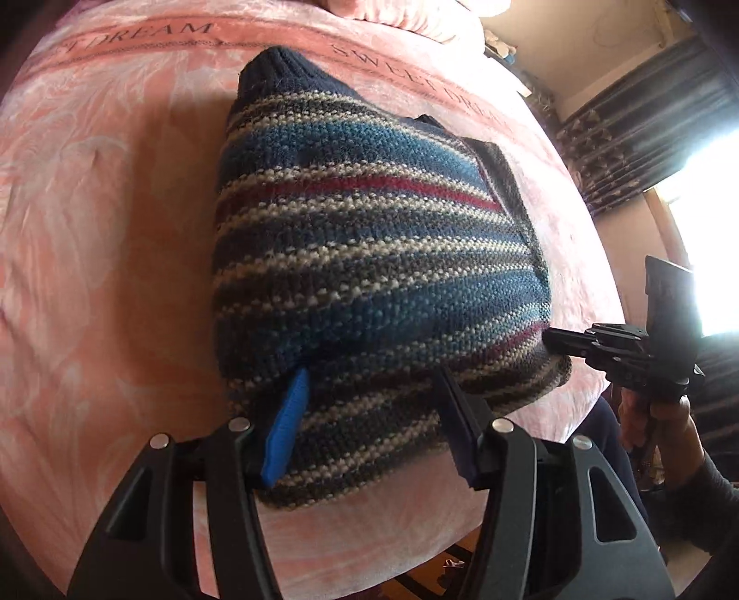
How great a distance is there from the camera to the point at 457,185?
163 millimetres

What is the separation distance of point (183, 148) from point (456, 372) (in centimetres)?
21.3

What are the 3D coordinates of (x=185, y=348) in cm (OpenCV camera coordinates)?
(-8.8, 2.1, 11.3)

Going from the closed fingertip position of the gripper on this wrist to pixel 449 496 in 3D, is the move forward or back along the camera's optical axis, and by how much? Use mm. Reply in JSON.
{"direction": "forward", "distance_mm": 25}

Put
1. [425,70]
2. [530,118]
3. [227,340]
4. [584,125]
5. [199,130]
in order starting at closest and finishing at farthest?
[227,340], [199,130], [425,70], [530,118], [584,125]

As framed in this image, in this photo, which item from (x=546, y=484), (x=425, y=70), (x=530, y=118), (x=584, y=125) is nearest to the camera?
(x=546, y=484)

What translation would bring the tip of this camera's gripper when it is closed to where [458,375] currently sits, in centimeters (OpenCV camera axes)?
(4.5, 0.1, 0.6)

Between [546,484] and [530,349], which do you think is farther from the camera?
[530,349]

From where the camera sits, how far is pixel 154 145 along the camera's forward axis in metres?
0.123

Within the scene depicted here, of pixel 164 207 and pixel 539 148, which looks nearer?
pixel 164 207

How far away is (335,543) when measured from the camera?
11.3 centimetres

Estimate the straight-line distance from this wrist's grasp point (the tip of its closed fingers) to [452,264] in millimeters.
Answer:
69

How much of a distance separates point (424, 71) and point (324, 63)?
0.225 metres

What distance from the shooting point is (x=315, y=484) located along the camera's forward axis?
10.1 centimetres

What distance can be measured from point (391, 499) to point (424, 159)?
0.648 ft

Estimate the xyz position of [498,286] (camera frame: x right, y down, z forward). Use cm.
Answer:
(7.7, -1.1, 15.9)

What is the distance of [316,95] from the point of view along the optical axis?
11.7 cm

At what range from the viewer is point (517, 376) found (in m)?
0.157

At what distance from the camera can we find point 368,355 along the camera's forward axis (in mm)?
115

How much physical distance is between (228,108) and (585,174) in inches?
109.74

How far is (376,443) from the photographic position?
11.6 centimetres

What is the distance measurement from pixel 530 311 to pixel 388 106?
249mm

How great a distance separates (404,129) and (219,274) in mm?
129

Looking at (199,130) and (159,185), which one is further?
(199,130)

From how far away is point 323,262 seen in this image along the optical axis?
0.105 meters

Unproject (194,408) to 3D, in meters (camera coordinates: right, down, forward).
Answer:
(-0.082, 0.048, 0.107)

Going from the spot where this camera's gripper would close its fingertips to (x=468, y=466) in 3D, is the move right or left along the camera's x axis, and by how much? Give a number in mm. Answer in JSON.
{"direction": "right", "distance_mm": 27}
